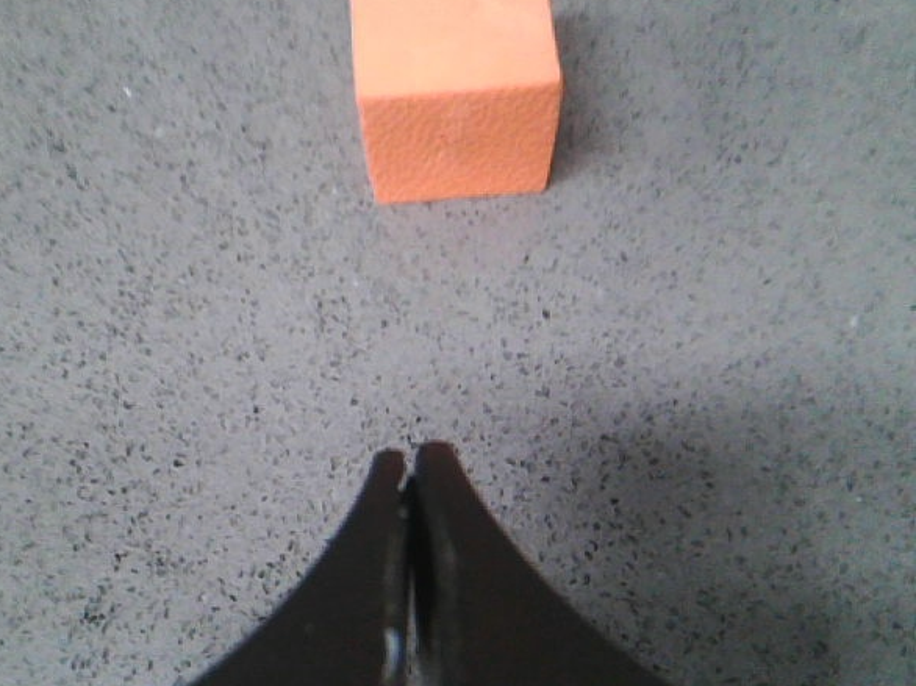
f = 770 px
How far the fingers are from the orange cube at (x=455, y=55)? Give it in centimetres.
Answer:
14.3
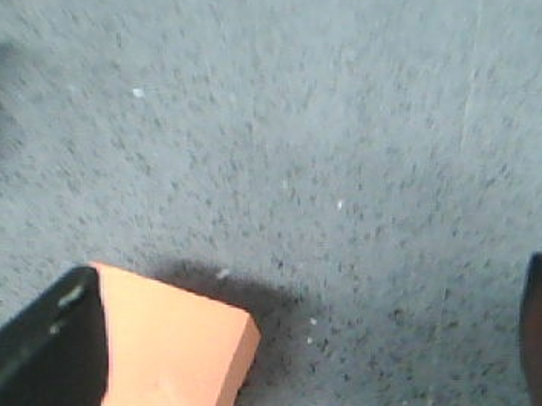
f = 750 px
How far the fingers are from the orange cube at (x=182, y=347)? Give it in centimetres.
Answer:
14.9
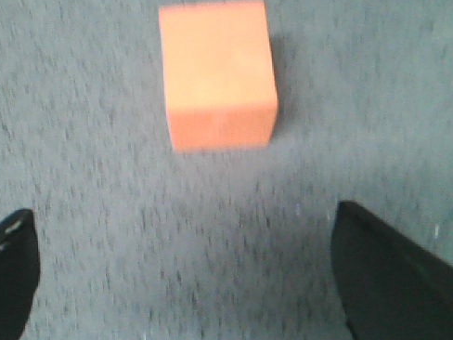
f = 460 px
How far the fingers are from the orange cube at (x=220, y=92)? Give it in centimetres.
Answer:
12.8
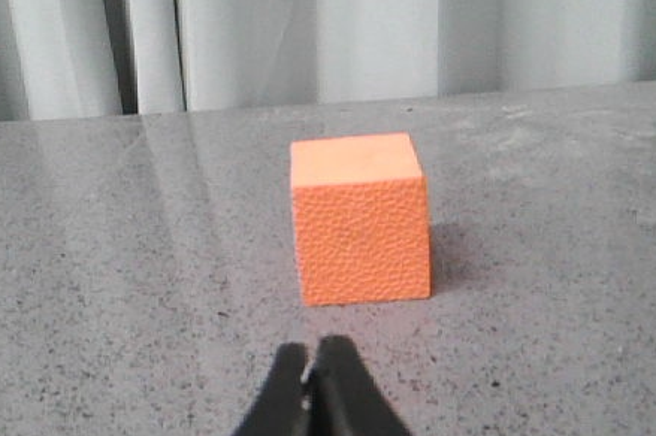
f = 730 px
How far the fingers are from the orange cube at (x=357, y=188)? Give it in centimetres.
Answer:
20.1
